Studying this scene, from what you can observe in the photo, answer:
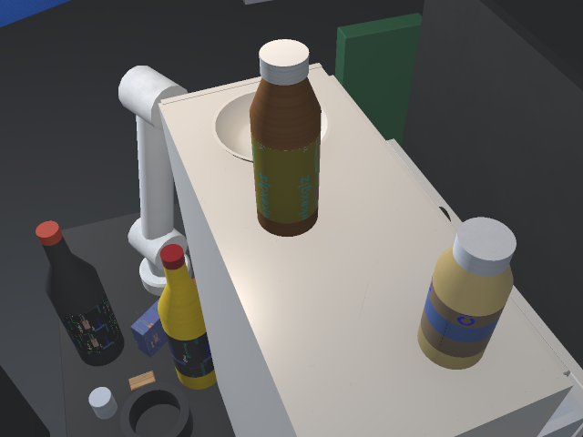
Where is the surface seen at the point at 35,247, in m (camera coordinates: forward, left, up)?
(2.233, 0.963, -0.108)

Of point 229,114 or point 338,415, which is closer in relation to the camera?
point 338,415

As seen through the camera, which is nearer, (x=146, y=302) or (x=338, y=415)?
(x=338, y=415)

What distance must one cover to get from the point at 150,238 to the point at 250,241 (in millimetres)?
598

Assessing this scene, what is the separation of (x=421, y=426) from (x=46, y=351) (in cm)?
183.4

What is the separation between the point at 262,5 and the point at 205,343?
9.737 ft

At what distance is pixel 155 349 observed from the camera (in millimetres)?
1000

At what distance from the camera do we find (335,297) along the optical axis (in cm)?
40.6

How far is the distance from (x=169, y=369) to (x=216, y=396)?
0.10 metres

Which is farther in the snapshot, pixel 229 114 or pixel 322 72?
pixel 322 72

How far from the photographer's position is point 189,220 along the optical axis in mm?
594

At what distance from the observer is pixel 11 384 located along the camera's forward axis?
59.26 inches

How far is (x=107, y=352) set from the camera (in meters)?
0.97

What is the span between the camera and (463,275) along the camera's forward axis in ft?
1.03

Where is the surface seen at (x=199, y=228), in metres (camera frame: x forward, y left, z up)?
(0.521, 0.080, -0.008)

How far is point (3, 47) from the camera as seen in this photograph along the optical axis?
319.3cm

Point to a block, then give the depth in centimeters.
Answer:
(141, 381), 95.0 centimeters

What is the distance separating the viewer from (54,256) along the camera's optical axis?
0.81m
